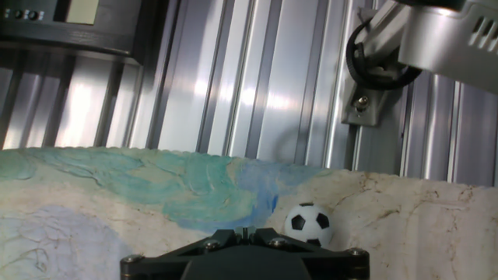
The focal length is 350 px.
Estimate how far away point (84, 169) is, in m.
0.271
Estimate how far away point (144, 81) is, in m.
0.285
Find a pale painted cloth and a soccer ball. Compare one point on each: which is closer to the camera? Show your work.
Pale painted cloth: pixel (99, 204), depth ≈ 26.9 cm
Soccer ball: pixel (306, 225), depth ≈ 24.1 cm
Compare the depths: 24.1 < 26.9
Closer to the camera: soccer ball
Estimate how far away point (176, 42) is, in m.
0.291
